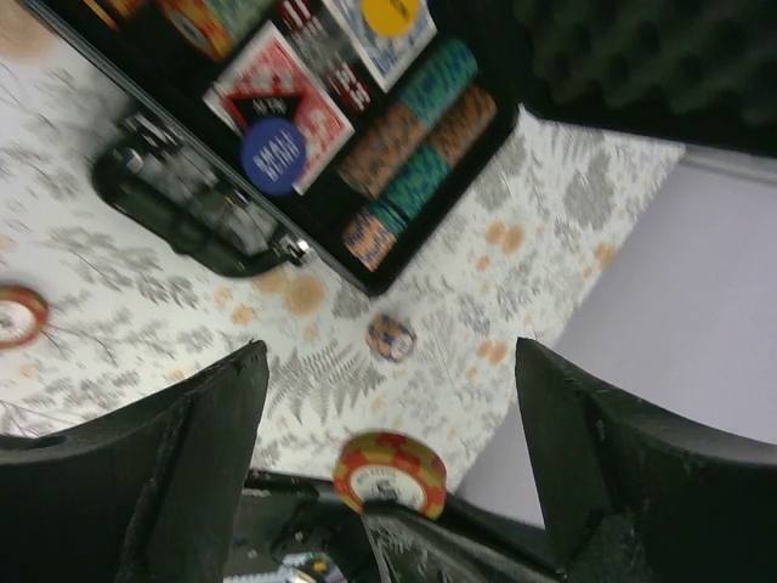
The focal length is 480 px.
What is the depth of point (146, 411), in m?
0.090
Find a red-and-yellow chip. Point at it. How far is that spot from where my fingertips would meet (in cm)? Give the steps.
Where the fingertips would meet: at (389, 356), depth ≈ 14.9 cm
Red-and-yellow chip: at (381, 467), depth ≈ 15.7 cm
Forward = object depth - fingertip depth = 15.7 - 14.9 = 0.8 cm
Right of the fingertips ≈ -0.3 cm
Down from the fingertips ≈ 3.8 cm
Straight-line distance = √(forward² + right² + down²) = √(0.8² + (-0.3)² + 3.8²) = 3.9 cm
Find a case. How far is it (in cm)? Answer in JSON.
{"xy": [673, 69], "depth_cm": 31.1}
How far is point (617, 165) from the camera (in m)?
0.676
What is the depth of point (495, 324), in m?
0.652
